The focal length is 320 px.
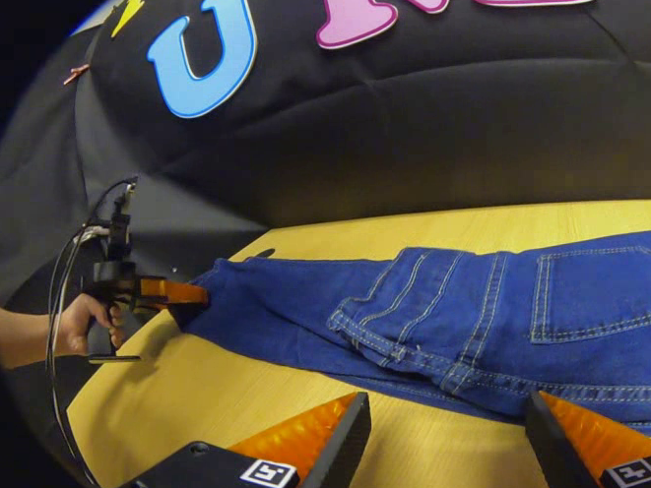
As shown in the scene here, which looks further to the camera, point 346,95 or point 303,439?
point 346,95

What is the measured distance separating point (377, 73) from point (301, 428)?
429 millimetres

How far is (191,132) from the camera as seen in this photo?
0.602 m

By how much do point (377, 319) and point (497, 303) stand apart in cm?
9.1

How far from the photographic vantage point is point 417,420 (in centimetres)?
16.9

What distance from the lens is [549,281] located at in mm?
187

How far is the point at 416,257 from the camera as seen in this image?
0.908ft

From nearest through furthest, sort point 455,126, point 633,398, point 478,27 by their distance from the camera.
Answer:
point 633,398 → point 478,27 → point 455,126

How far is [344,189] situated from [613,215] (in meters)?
0.422

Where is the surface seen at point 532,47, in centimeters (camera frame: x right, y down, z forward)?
(20.1, -26.9, 23.7)

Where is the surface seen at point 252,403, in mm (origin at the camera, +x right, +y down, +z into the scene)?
(-80, 157, 250)

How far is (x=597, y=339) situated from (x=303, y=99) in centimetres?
49.1

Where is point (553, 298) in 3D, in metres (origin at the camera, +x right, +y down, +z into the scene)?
(0.155, 0.043, 0.172)

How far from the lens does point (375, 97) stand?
1.275ft

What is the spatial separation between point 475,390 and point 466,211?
0.353m

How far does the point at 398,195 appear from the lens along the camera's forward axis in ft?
1.625

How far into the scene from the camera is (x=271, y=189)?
62.2cm

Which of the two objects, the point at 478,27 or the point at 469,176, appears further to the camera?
the point at 469,176

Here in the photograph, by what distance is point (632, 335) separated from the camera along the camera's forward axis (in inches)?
4.27

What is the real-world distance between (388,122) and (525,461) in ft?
1.468

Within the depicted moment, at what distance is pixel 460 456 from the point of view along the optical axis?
0.132 metres

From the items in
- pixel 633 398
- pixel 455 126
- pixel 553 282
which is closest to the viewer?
pixel 633 398
